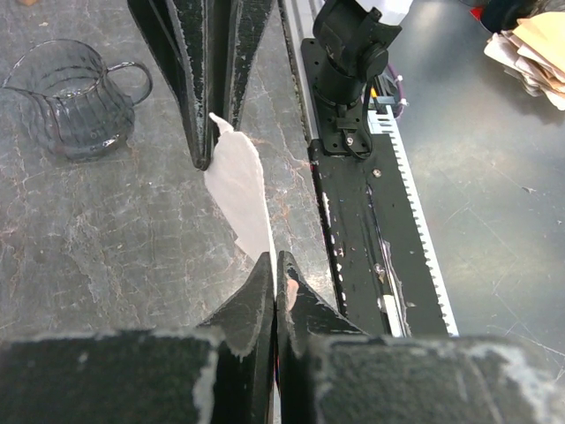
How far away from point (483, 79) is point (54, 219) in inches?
25.13

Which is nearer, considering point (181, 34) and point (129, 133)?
point (181, 34)

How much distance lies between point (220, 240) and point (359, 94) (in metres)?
0.267

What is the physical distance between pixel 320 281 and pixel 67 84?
0.362 meters

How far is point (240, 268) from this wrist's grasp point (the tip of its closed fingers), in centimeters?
27.1

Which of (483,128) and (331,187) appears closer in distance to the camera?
(331,187)

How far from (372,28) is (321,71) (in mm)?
113

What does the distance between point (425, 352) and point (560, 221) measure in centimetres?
61.0

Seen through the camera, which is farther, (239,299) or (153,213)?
(153,213)

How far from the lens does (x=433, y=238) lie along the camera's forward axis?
471mm

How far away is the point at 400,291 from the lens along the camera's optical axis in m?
0.432

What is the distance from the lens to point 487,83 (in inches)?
23.88

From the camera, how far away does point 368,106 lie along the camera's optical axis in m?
0.533

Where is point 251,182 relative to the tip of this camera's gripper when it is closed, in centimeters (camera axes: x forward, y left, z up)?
(-1.6, 0.9, 2.9)

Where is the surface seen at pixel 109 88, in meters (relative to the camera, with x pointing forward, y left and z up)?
(0.394, 0.179, 0.128)

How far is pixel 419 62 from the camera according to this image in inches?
23.55

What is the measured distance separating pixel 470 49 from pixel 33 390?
2.445 feet

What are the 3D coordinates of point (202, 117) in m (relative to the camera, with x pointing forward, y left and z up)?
(0.137, 0.029, 0.034)

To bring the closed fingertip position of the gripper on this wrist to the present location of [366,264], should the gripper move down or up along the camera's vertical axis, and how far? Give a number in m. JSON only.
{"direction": "down", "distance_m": 0.042}

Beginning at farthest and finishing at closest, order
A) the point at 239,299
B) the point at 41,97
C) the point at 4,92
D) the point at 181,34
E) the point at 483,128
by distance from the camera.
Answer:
1. the point at 483,128
2. the point at 4,92
3. the point at 41,97
4. the point at 181,34
5. the point at 239,299

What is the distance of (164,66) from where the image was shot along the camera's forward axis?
152mm

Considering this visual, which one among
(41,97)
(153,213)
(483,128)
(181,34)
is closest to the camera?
(181,34)

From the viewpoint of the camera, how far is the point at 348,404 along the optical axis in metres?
0.030

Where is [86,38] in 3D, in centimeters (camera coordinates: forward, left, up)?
(50.2, 25.9, 23.0)

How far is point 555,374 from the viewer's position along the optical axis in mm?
426

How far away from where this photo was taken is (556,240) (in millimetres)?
503

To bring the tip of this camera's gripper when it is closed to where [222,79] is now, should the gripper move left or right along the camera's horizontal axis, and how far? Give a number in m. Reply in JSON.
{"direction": "left", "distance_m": 0.018}
